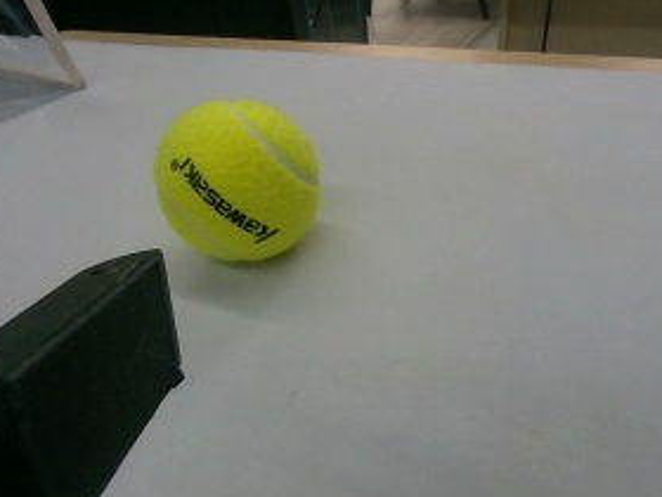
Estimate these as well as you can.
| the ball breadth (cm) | 6 |
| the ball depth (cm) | 18 |
